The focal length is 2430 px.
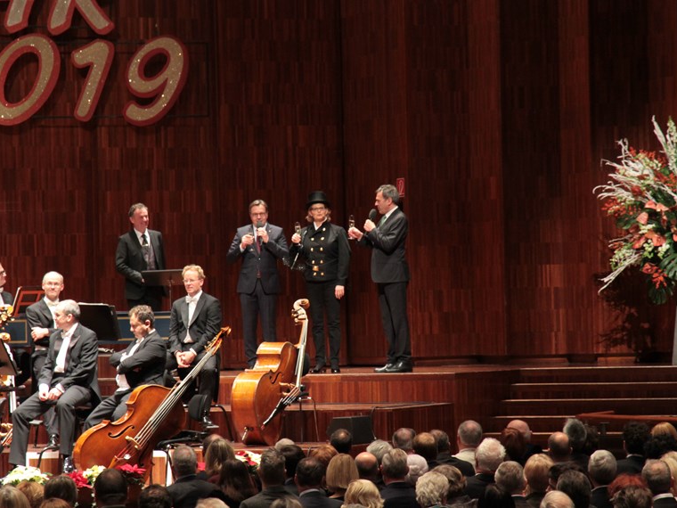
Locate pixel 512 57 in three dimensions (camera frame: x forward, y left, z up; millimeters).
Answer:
(22615, -1620, 1827)

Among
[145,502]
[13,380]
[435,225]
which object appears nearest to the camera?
[145,502]

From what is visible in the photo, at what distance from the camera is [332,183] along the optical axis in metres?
23.1

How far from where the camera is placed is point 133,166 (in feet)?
74.3

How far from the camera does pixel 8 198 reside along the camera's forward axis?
22.3 metres

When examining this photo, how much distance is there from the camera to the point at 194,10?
23.0 metres

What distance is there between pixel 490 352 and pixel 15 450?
7.27m

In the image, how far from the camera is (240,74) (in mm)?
22856

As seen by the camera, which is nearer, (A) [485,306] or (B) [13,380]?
(B) [13,380]

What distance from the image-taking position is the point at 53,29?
22.3m

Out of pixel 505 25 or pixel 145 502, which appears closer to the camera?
pixel 145 502

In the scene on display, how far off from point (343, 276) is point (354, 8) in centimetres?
405

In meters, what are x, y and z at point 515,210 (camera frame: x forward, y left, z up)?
(22.63, -1.65, 0.40)

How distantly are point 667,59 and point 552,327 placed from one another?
8.80ft

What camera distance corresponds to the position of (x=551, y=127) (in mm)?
22695

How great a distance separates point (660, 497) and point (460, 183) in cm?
1264

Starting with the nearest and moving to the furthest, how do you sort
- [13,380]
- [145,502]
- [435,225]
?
[145,502], [13,380], [435,225]

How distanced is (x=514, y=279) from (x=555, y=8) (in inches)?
101

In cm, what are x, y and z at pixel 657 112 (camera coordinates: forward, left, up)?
(2229, -293, 129)

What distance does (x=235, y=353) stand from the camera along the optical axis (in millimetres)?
22731

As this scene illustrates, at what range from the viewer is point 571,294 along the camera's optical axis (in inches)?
887

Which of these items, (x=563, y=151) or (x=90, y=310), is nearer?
(x=90, y=310)

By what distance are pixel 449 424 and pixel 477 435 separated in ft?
19.4
